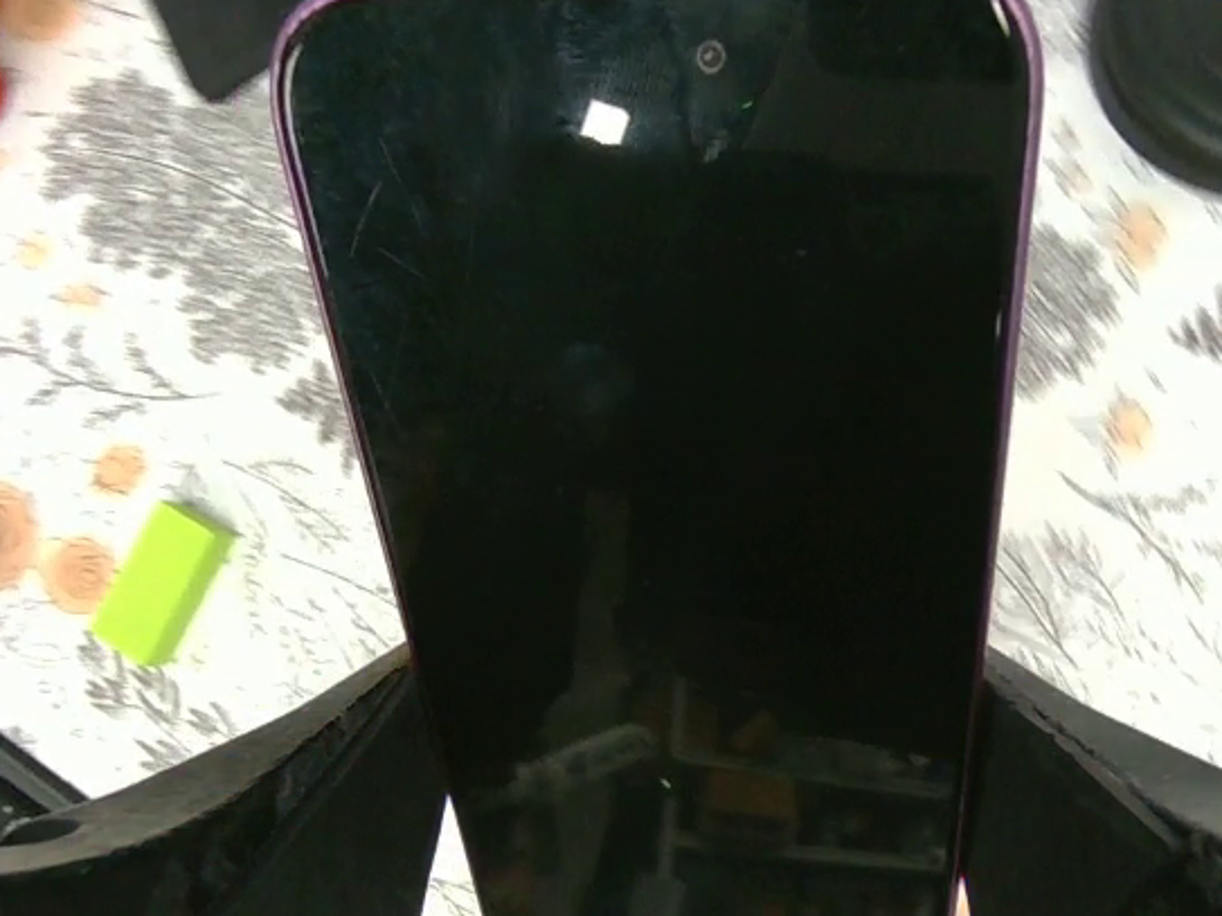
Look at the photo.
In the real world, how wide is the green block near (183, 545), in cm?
Best guess: 2.7 cm.
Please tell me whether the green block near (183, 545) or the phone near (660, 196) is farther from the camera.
Probably the green block.
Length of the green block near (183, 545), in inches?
Best guess, 2.1 in.
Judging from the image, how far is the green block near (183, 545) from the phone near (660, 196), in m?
About 0.285 m.
